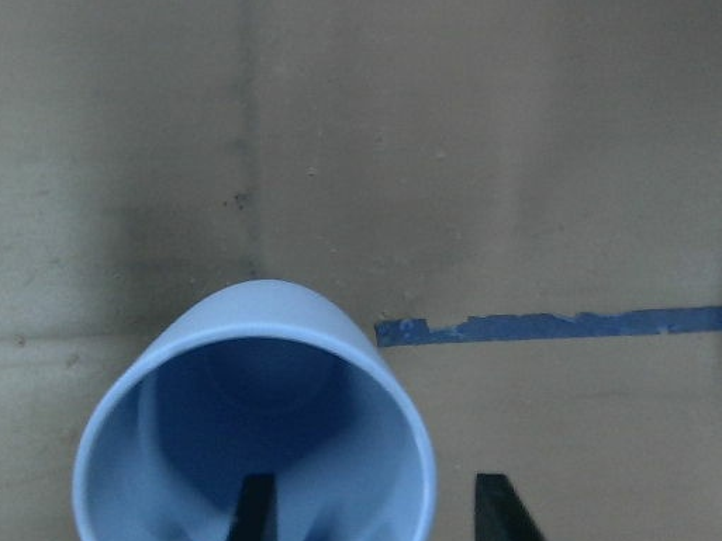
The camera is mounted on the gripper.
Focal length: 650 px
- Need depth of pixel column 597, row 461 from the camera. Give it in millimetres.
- 264 mm
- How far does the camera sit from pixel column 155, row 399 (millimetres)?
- 182 mm
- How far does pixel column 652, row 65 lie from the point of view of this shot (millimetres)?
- 234 mm
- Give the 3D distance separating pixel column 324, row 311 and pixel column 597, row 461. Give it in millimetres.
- 143 mm
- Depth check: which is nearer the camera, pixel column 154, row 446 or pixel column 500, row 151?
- pixel column 154, row 446
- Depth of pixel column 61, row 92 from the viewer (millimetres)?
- 217 mm
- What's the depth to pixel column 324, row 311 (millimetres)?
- 191 mm
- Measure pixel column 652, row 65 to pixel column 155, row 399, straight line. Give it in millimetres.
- 201 mm
